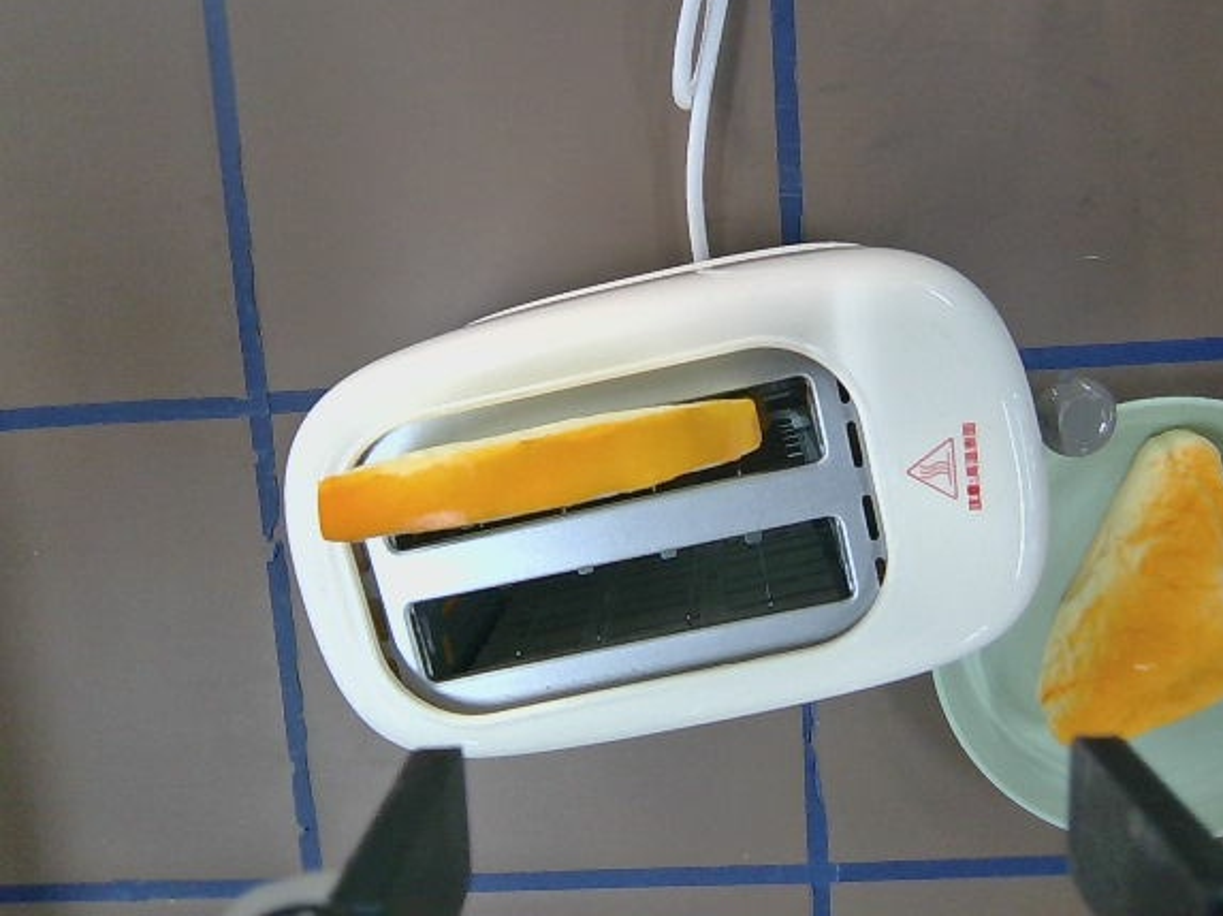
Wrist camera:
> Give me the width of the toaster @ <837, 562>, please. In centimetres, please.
Roughly 13.3 centimetres.
